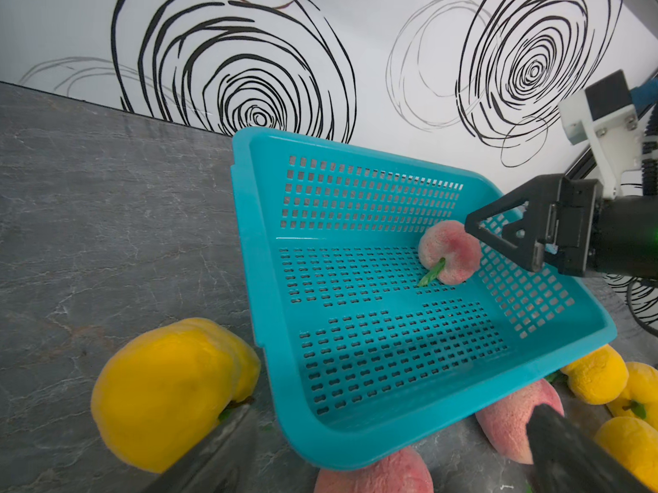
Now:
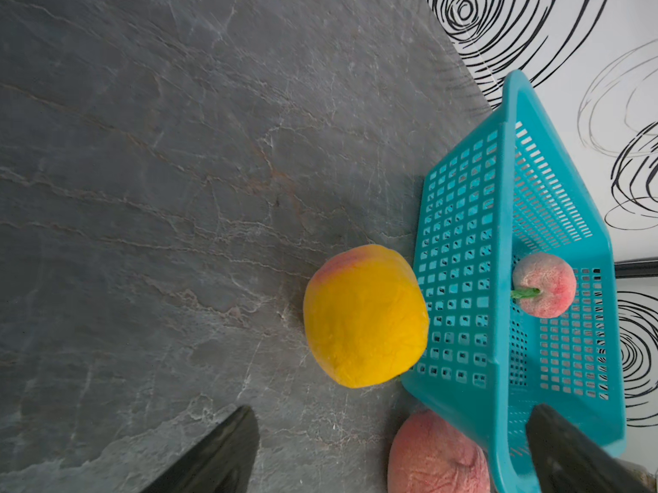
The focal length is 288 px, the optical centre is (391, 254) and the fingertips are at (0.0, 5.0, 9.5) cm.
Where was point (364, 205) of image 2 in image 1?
[198, 302]
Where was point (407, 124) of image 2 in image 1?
[232, 219]
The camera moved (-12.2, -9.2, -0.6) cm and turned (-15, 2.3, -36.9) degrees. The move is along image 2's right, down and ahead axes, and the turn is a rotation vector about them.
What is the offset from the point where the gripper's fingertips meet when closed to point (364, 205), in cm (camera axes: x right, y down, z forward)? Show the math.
In image 1: (198, 302)
Lens distortion: small
Without the rotation = (198, 302) rotated by (15, -2.3, 36.9) degrees = (207, 92)
Parallax in x = 207 - 364 = -157 px
Pixels from centre = 207 - 391 = -184 px
Depth = (focal length · move right - pixels from centre · move ahead) / parallax = (288 · (-12.2) - (-184) · (-0.6)) / (-157) = (-3513.6 - 110.4) / (-157) = -3624 / (-157) = 23.1 cm
Right of the camera ≈ -2.2 cm
Down from the camera ≈ -3.7 cm
Offset = (right, down, depth) - fingertips = (-2.2, -3.7, 23.1) - (0.0, 5.0, 9.5) = (-2.2, -8.7, 13.6) cm
Between the fingers? no
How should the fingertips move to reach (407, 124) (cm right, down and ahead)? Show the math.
In image 1: (232, 219)
Lens distortion: small
Without the rotation = (232, 219) rotated by (15, -2.3, 36.9) degrees = (284, 33)
Parallax in x = 284 - 407 = -123 px
Pixels from centre = 284 - 391 = -107 px
Depth = (focal length · move right - pixels from centre · move ahead) / parallax = (288 · (-12.2) - (-107) · (-0.6)) / (-123) = (-3513.6 - 64.2) / (-123) = -3577.8 / (-123) = 29.1 cm
Right of the camera ≈ 1.7 cm
Down from the camera ≈ -12.3 cm
Offset = (right, down, depth) - fingertips = (1.7, -12.3, 29.1) - (0.0, 5.0, 9.5) = (1.7, -17.3, 19.6) cm
Between the fingers? no
